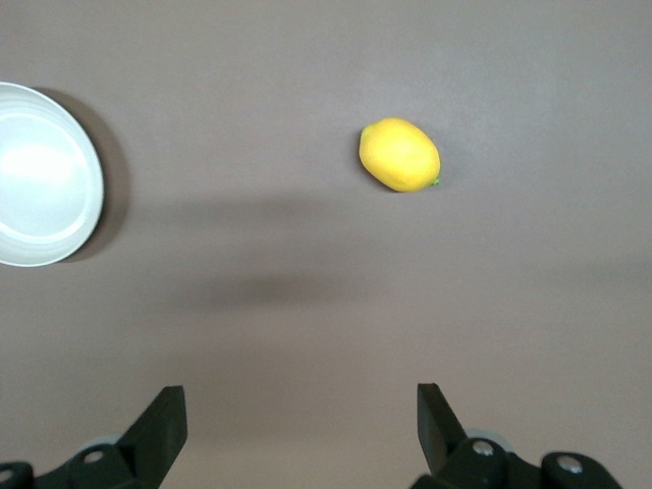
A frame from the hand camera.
Am I to the right of the plate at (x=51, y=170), meaning I should slide left?
a. Yes
b. No

a. Yes

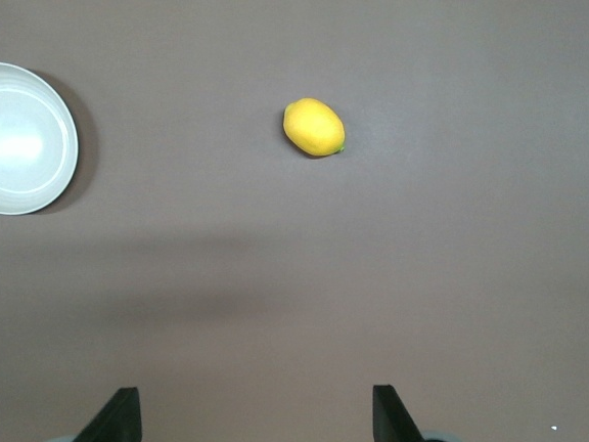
Am I to the right of the lemon, meaning I should slide left?
a. Yes
b. No

b. No

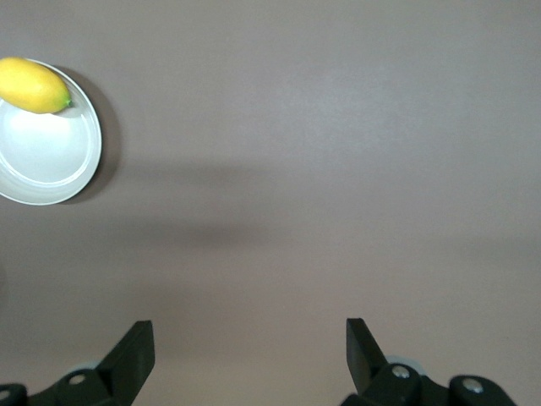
Am I to the right of the lemon, meaning I should slide left?
a. Yes
b. No

a. Yes

